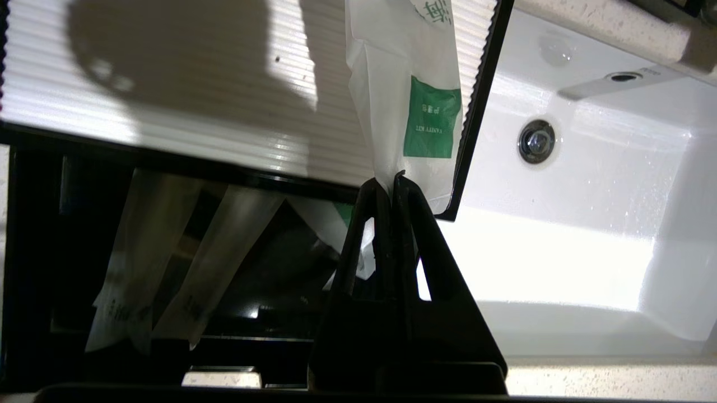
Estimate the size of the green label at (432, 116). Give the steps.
Real span ≈ 2.6 cm
Edges: (428, 157), (436, 88)
Apparent span = √((436 − 428)² + (157 − 88)²) = 69 px
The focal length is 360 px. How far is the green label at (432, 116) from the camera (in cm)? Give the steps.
Depth = focal length × real span ÷ apparent span = 360 × 2.6 ÷ 69 = 13.6 cm
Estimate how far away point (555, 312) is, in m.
0.480
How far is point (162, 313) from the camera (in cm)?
20.9
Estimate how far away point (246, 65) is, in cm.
16.8
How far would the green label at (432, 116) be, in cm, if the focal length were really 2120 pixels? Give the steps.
Depth = focal length × real span ÷ apparent span = 2120 × 2.6 ÷ 69 = 79.9 cm
